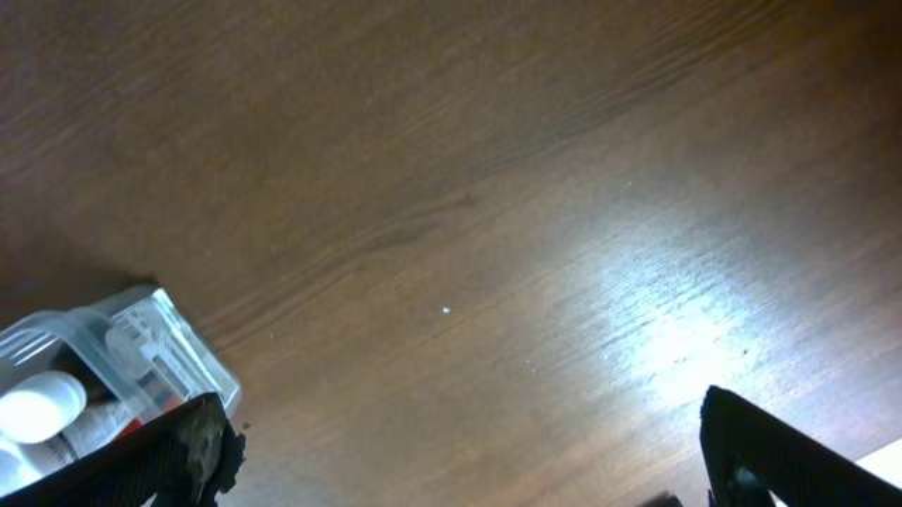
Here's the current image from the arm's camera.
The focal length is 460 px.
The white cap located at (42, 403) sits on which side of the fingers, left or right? left
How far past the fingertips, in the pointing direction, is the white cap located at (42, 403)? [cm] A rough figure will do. 10 centimeters
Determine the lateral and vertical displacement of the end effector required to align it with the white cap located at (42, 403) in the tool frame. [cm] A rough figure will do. left 20 centimeters; down 9 centimeters
